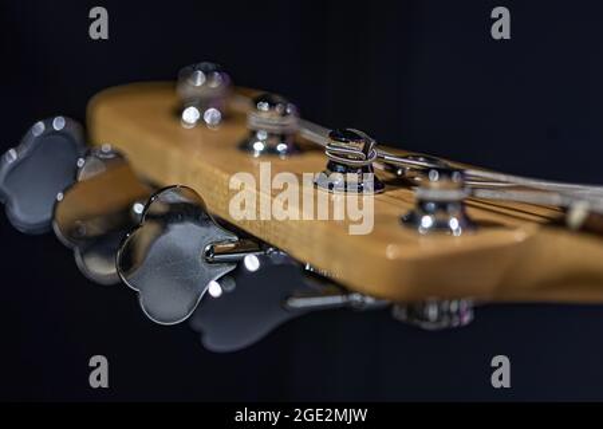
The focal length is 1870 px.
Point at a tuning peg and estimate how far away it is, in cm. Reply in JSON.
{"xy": [99, 212], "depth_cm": 51.8}
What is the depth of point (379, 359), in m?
0.658
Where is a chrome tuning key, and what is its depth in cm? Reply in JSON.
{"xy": [265, 300], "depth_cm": 56.6}
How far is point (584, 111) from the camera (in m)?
0.547
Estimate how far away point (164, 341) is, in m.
0.654
